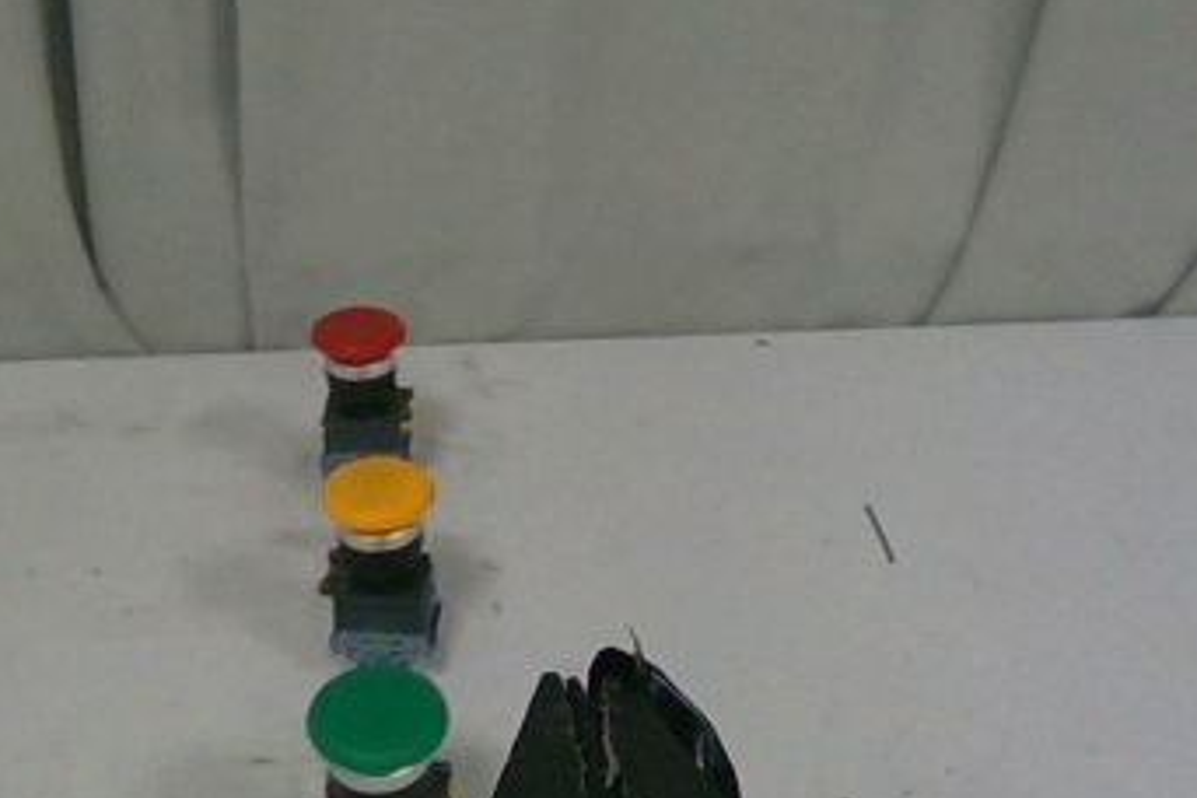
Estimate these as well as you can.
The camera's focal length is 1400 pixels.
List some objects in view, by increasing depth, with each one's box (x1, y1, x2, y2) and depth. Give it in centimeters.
green push button: [308, 665, 448, 777]; 36.9 cm
yellow push button: [322, 455, 434, 539]; 45.8 cm
red push button: [312, 304, 406, 368]; 55.3 cm

